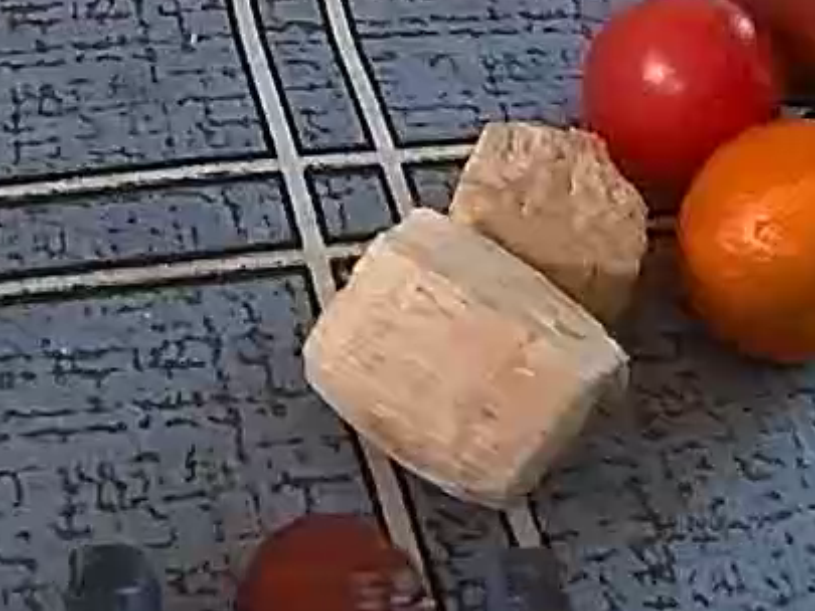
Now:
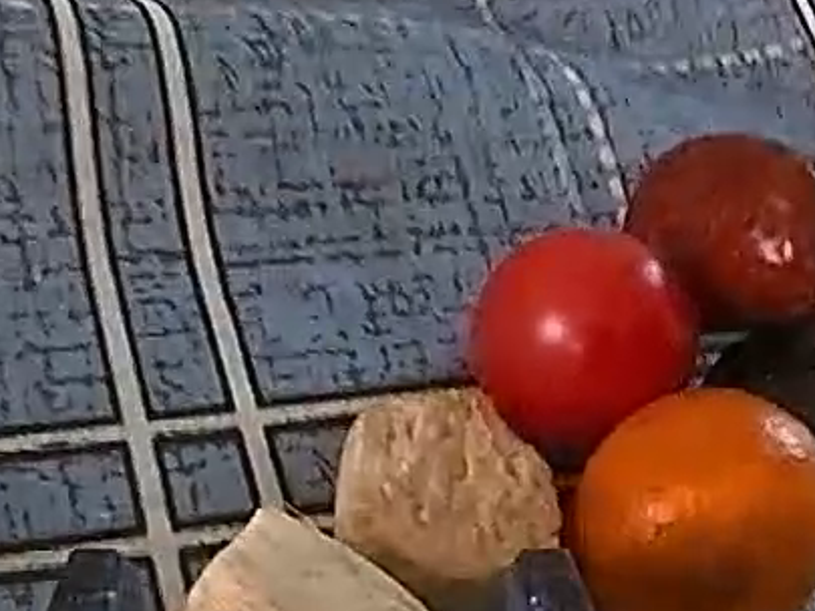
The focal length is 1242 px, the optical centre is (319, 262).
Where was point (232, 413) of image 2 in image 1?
[373, 151]
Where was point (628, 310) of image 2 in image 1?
[722, 57]
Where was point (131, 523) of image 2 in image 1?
[287, 237]
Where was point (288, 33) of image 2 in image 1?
out of view
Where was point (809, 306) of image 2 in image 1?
out of view
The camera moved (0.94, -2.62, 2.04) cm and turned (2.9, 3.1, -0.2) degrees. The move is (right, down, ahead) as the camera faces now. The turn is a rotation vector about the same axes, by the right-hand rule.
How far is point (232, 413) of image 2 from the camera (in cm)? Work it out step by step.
In image 1: (373, 151)
Lens distortion: small
Corrected for the turn = (373, 151) rotated by (-2.9, -3.1, 0.2) degrees = (306, 214)
Parallax in y = 214 - 413 = -199 px
Pixels from centre = 214 - 262 = -48 px
Depth = (focal length * move down - pixels from centre * move ahead) / parallax = (1242 * (-2.62) - (-48) * 2.04) / (-199) = (-3254.04 - (-97.92)) / (-199) = -3156.12 / (-199) = 15.9 cm
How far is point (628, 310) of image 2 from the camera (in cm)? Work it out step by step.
In image 1: (722, 57)
Lens distortion: too large to triangulate
Depth by eye ≈ 14.6 cm
